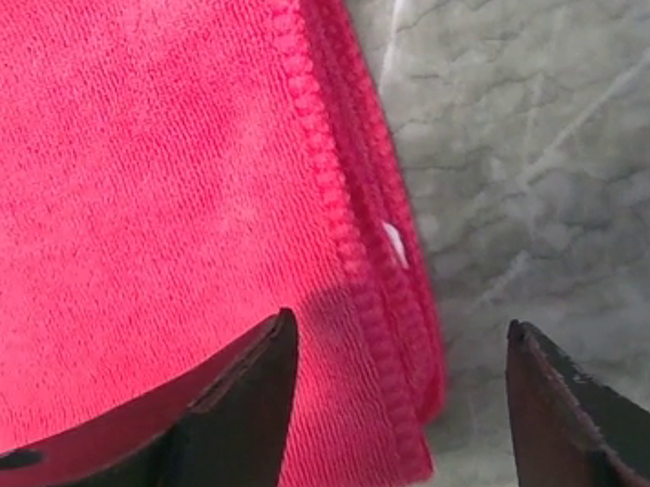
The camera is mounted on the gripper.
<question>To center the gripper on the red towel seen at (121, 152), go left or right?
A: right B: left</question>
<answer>B: left</answer>
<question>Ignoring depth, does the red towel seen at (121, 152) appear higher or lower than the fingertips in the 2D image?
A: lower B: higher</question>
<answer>B: higher</answer>
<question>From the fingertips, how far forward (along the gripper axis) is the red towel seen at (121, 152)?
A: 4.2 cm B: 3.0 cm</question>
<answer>B: 3.0 cm</answer>
